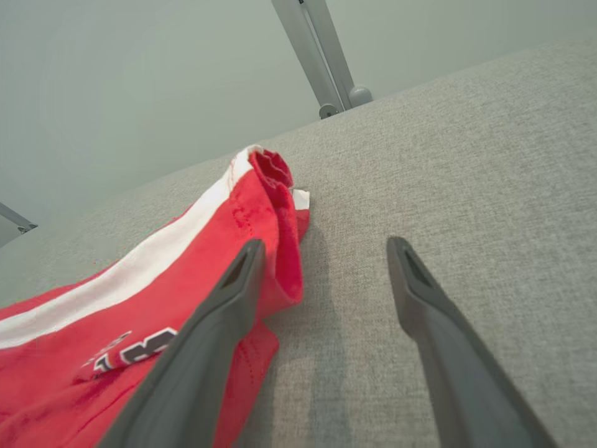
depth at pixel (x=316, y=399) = 11.6cm
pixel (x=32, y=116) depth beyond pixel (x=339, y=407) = 54.4cm
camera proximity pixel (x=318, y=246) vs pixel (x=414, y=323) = pixel (x=414, y=323)
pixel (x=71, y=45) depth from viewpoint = 53.6cm
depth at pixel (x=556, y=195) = 12.6cm
